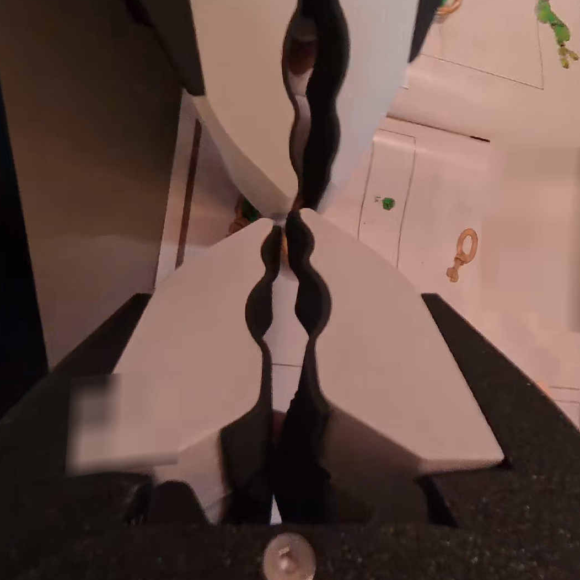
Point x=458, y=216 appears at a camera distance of 6.9 inches.
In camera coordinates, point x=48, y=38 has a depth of 5.4 inches.
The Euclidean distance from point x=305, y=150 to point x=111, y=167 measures 2.5 inches.
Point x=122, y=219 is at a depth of 5.6 inches.
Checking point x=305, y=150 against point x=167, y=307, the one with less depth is point x=167, y=307.
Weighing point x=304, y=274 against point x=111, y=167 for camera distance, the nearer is point x=304, y=274.
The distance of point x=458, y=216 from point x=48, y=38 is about 6.3 inches.
